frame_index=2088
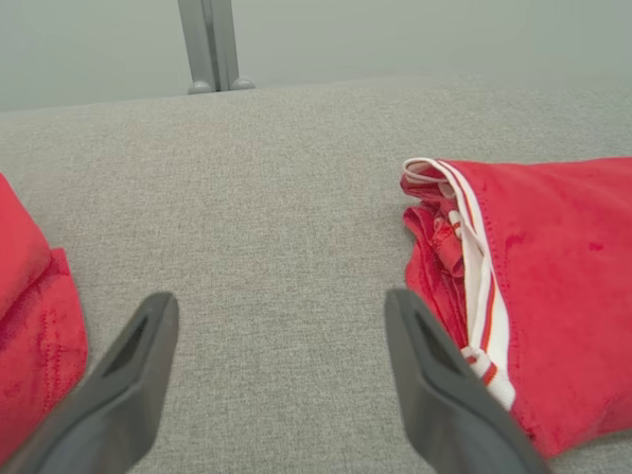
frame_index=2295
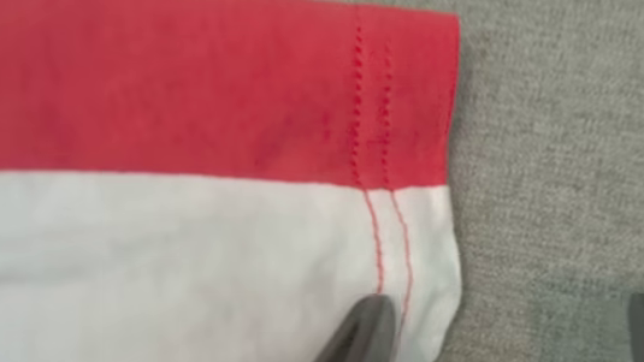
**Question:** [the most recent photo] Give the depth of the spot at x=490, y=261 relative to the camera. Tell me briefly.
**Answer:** The scene depth at the spot at x=490, y=261 is 11cm.

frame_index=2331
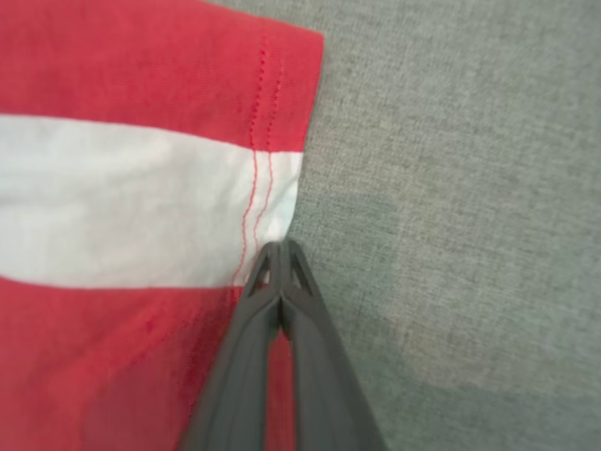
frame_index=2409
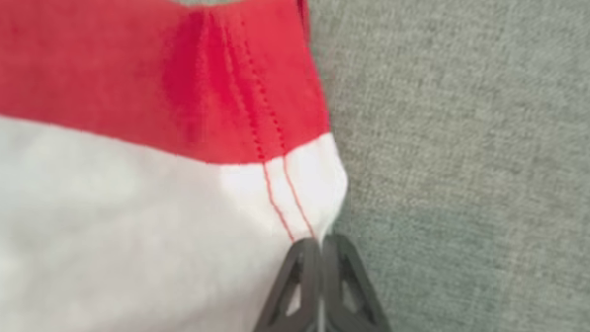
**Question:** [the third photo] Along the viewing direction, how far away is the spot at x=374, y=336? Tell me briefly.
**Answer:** The camera is separated from the spot at x=374, y=336 by 10cm.

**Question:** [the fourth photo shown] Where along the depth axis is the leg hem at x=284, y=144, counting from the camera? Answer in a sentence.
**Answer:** The leg hem at x=284, y=144 appears at a camera distance of 10cm.

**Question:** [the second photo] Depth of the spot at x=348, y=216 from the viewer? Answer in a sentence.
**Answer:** The distance between the lens and the spot at x=348, y=216 is 11cm.

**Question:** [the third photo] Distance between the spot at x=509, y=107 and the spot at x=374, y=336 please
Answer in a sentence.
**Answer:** The Euclidean distance from the spot at x=509, y=107 to the spot at x=374, y=336 measures 8cm.

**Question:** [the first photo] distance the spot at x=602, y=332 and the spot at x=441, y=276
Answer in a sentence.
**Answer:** A string stretched from the spot at x=602, y=332 to the spot at x=441, y=276 would measure 8cm.

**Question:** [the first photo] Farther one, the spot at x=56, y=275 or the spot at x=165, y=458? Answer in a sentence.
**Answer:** Of the spot at x=56, y=275 and the spot at x=165, y=458, the one with the larger depth is the spot at x=56, y=275.

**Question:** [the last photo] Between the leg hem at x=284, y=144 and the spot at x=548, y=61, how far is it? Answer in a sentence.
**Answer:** The spot at x=548, y=61 and the leg hem at x=284, y=144 sit about 6cm from each other.

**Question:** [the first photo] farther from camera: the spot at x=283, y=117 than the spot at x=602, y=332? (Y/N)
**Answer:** Y

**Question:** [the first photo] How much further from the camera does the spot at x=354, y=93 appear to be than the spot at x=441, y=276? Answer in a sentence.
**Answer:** Behind the spot at x=441, y=276, at a greater camera distance, sits the spot at x=354, y=93, by 20cm.

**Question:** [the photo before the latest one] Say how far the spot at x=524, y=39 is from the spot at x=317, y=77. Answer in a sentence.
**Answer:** Going straight from the spot at x=524, y=39 to the spot at x=317, y=77 covers 6cm.

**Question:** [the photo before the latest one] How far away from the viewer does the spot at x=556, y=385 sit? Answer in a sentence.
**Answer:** The distance from the camera to the spot at x=556, y=385 comes out to 10cm.

